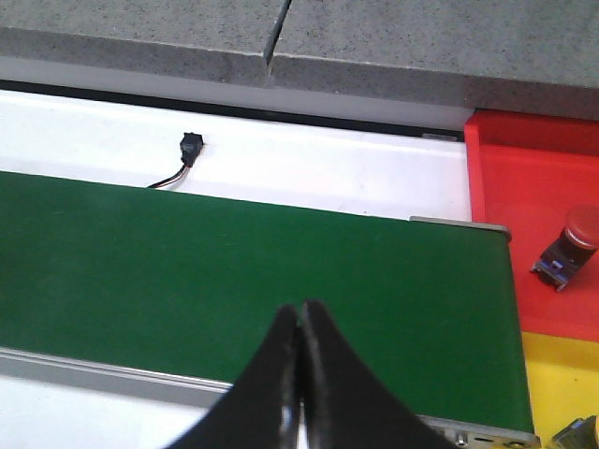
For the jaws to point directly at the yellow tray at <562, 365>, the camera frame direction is down.
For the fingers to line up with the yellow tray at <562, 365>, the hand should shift 20 cm right.
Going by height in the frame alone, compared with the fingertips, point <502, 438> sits lower.
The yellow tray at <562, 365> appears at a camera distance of 37 cm.
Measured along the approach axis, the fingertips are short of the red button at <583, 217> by 24 cm.
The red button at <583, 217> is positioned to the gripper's right.
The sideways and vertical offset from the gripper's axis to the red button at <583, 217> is 22 cm right and 6 cm down.
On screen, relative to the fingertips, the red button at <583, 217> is higher.
